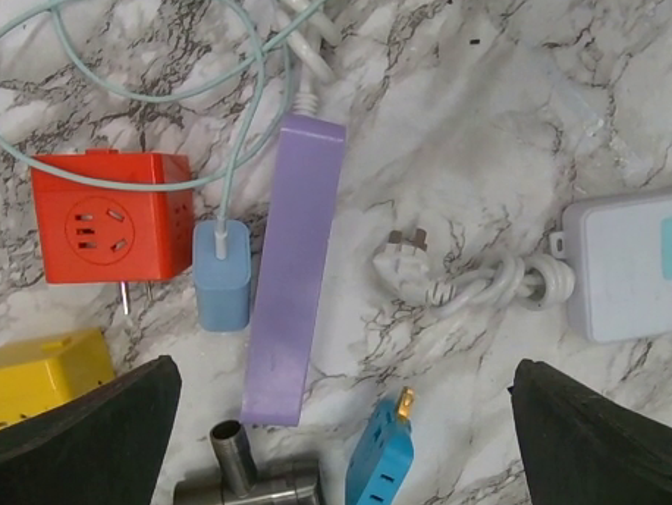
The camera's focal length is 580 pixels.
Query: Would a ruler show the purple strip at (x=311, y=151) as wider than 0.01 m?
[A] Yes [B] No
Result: [A]
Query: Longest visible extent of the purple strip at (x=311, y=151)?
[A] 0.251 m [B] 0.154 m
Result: [B]
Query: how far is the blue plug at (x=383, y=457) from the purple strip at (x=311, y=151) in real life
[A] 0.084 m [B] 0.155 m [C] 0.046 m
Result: [B]
